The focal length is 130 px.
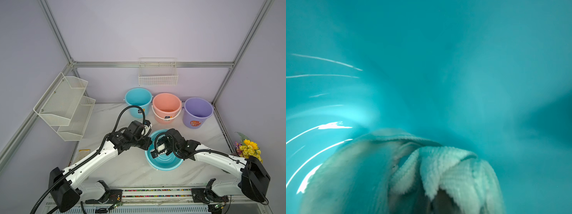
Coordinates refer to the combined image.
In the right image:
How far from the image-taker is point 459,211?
0.236 ft

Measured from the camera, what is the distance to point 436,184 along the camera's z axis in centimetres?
7.4

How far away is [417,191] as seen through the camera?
0.076 meters

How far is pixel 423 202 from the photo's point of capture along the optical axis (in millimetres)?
67

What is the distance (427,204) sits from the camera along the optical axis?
67 millimetres

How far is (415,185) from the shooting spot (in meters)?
0.086

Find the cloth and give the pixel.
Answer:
(457, 173)

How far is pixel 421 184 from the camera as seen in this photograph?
0.267ft

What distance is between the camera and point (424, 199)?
6.8cm
